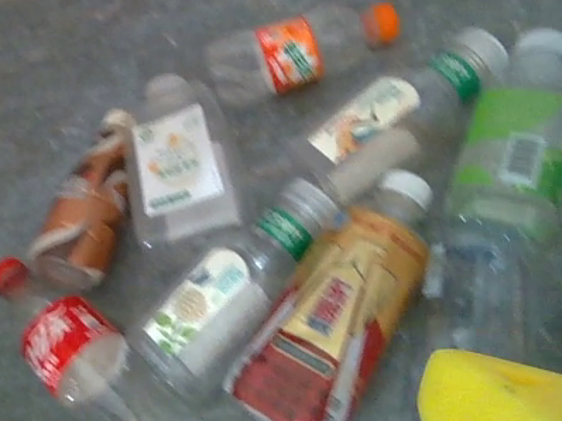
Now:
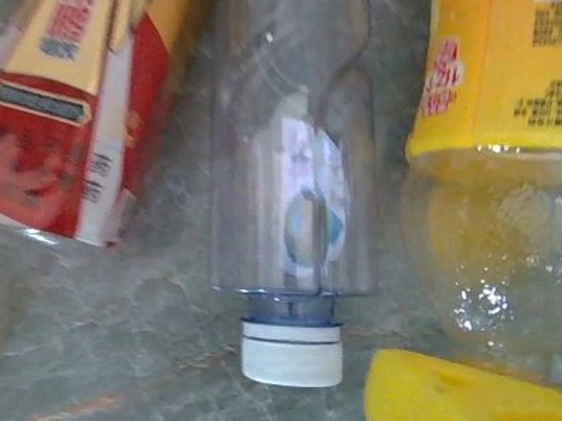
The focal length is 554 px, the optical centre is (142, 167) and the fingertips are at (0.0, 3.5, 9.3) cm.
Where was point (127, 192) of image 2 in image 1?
out of view
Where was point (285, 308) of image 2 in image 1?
out of view
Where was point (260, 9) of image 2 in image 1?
[450, 328]
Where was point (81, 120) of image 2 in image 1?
[327, 374]
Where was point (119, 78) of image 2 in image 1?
[354, 354]
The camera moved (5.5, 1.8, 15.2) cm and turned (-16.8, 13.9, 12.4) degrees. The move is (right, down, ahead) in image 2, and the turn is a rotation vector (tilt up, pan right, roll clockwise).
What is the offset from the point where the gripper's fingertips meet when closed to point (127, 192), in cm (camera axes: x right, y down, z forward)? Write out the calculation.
Same point in image 1: out of view, so can't triangulate
Depth by eye ≈ 18.5 cm
Right of the camera = (x − centre x) × depth / focal length = (127 − 142) × 18.5 / 554 = -0.5 cm
Down from the camera = (y − centre y) × depth / focal length = (192 − 167) × 18.5 / 554 = 0.8 cm
Offset = (right, down, depth) − fingertips = (-0.5, 0.8, 18.5) − (0.0, 3.5, 9.3) = (-0.5, -2.7, 9.2) cm
Is that point where the fingertips would close? no
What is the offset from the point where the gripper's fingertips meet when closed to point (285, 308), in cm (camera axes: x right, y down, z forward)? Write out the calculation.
Same point in image 1: out of view, so can't triangulate
Depth by eye ≈ 17.2 cm
Right of the camera = (x − centre x) × depth / focal length = (285 − 142) × 17.2 / 554 = 4.4 cm
Down from the camera = (y − centre y) × depth / focal length = (308 − 167) × 17.2 / 554 = 4.4 cm
Offset = (right, down, depth) − fingertips = (4.4, 4.4, 17.2) − (0.0, 3.5, 9.3) = (4.4, 0.9, 7.9) cm
Is that point where the fingertips would close? no
